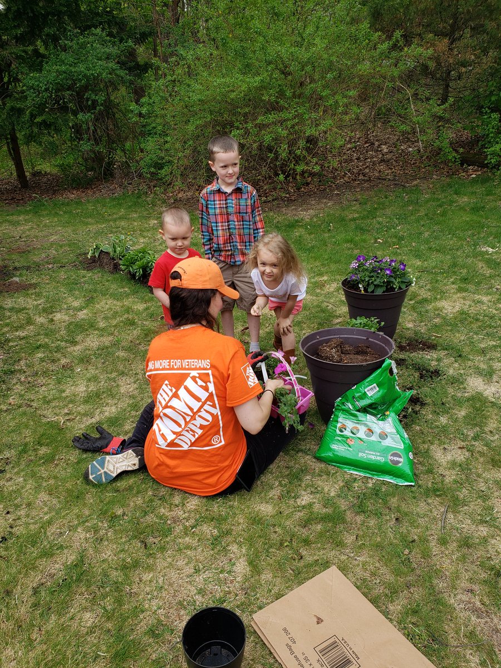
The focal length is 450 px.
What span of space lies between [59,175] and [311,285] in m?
11.1

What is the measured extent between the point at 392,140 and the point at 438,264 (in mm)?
7149

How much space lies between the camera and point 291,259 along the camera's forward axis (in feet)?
10.2

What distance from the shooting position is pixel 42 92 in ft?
32.3

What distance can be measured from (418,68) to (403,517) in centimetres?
962

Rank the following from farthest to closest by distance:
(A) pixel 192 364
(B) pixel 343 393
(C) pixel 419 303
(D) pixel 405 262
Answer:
(D) pixel 405 262 > (C) pixel 419 303 > (B) pixel 343 393 > (A) pixel 192 364

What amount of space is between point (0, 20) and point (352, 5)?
7604 millimetres

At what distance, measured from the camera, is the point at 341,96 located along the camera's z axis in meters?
7.66

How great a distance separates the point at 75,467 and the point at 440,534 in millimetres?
2154

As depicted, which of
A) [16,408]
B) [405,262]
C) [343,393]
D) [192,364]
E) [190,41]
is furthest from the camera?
[190,41]

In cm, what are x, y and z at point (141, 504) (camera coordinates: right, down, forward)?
(-62, 96, 253)

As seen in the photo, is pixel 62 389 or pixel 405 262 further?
pixel 405 262

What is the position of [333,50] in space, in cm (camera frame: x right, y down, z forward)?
(138, -471, 747)

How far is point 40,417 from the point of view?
3.37 meters

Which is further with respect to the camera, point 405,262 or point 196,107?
point 196,107

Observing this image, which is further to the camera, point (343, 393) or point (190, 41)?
point (190, 41)

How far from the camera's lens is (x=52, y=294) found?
559cm

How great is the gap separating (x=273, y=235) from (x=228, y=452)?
1.55 m

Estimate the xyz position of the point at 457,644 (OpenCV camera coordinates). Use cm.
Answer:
(83, 124, 180)

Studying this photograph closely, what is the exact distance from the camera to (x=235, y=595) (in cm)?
204

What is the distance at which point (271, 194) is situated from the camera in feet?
30.4

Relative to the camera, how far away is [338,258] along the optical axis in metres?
6.05

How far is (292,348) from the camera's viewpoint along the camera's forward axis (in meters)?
3.57
